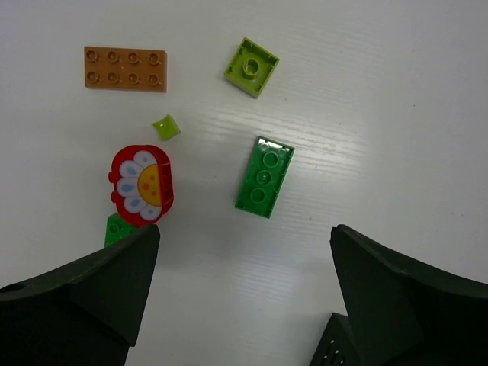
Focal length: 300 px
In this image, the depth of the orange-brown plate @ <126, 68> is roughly 23.8 centimeters.
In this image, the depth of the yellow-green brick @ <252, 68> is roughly 23.8 centimeters.
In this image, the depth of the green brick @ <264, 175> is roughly 25.8 centimeters.
